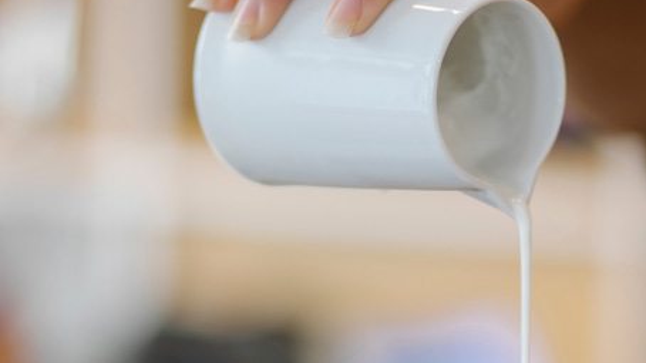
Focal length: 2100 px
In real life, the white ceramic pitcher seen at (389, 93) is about 104 millimetres long.
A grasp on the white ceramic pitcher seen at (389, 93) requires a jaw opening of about 53 millimetres.
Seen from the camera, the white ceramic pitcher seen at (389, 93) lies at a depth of 575 millimetres.
